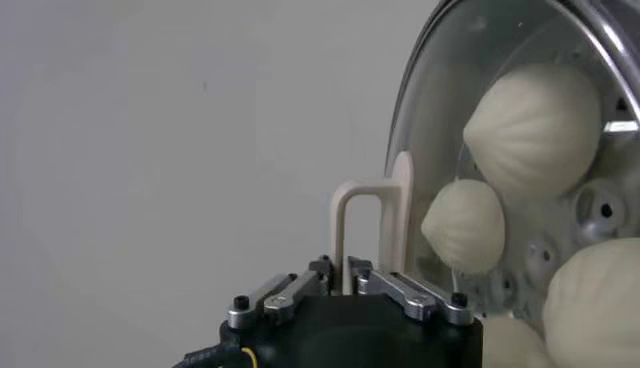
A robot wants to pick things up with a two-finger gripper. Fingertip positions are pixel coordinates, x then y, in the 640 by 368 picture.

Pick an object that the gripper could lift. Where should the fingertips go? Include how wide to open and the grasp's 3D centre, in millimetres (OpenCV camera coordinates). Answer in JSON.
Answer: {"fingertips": [[505, 190], [588, 70]], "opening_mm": 84, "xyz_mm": [120, -26, 181]}

